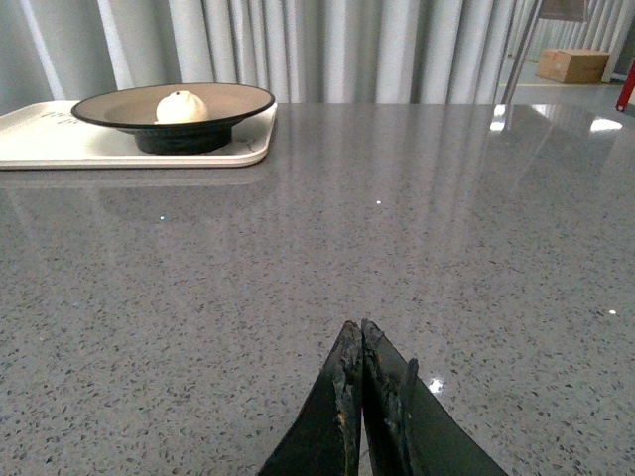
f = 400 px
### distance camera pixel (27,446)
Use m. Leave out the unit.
0.152

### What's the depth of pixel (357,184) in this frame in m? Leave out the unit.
0.375

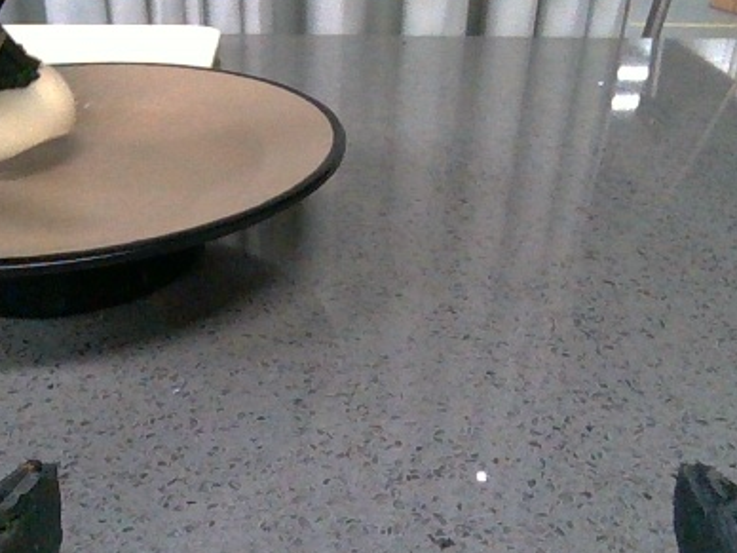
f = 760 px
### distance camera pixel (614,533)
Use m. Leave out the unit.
0.178

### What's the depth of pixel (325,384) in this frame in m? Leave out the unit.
0.223

